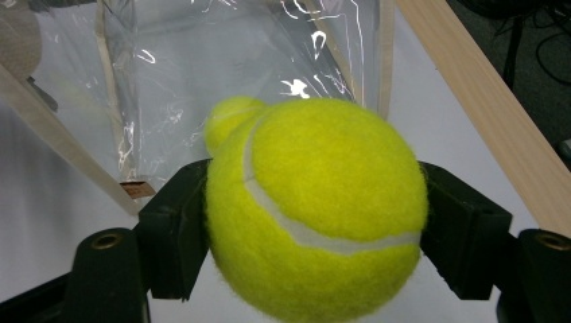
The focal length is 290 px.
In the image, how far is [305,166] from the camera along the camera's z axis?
6.9 cm

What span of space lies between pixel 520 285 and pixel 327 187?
4.5cm

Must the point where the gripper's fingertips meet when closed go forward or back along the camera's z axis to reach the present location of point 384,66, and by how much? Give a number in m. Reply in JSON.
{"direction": "forward", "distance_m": 0.127}

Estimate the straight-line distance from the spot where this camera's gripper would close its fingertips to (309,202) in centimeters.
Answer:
4.7

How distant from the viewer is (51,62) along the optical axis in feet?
0.99

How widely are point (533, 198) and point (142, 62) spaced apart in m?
0.45

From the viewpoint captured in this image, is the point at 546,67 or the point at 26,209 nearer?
the point at 26,209

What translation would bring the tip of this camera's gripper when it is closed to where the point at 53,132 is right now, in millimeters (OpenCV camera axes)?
(-122, -21, 30)

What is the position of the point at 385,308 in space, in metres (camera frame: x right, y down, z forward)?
(0.085, 0.125, 0.247)

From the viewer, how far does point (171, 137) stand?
28.6 centimetres

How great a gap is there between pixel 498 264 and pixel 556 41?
5.765ft

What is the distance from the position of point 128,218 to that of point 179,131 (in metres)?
0.09

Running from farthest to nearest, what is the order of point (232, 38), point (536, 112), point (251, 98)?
1. point (536, 112)
2. point (232, 38)
3. point (251, 98)

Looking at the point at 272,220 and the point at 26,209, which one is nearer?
the point at 272,220

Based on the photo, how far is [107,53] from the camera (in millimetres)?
310

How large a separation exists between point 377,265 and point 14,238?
1.004ft

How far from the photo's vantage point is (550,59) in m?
1.24

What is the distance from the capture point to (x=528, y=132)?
0.35 metres

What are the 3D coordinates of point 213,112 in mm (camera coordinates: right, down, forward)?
(-58, -39, 237)

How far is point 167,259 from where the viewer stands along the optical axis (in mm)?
67

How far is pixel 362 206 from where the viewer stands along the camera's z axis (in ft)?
0.22

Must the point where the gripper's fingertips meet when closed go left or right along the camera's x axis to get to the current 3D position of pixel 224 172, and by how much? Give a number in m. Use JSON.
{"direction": "left", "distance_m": 0.025}

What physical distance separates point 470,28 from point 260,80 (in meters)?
1.36

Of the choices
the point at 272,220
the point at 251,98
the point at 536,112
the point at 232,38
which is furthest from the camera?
the point at 536,112

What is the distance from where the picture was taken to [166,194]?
0.07 metres

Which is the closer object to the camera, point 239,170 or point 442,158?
point 239,170

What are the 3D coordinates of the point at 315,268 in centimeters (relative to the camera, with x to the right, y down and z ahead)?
(0.7, 2.3, 6.3)
